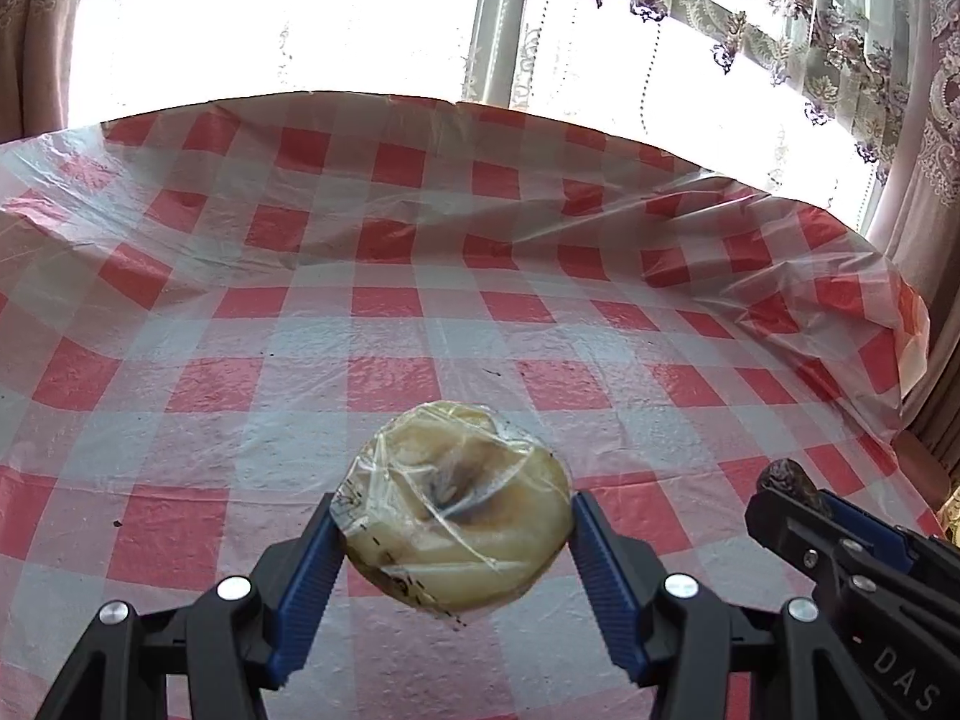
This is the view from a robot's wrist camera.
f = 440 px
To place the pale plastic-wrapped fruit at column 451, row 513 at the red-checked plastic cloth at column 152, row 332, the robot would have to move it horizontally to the left in the image.
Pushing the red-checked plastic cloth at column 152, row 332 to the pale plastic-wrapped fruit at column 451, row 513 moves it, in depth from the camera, closer
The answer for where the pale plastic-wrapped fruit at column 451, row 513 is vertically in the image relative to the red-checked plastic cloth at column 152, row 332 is down.
